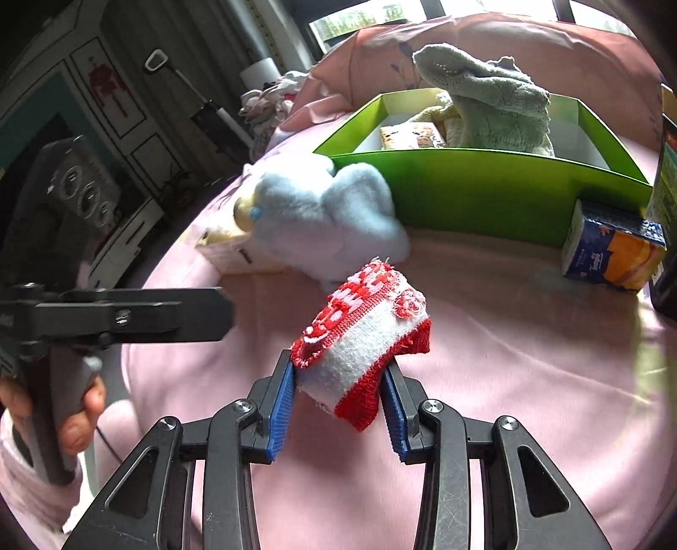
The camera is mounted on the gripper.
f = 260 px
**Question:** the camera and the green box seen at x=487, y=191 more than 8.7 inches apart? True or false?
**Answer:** false

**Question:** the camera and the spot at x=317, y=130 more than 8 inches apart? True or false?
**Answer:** true

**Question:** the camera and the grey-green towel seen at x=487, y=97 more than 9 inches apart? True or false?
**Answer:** false

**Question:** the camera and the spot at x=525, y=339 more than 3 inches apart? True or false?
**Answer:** true

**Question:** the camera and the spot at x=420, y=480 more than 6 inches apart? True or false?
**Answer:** false

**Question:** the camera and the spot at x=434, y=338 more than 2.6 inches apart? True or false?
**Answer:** true

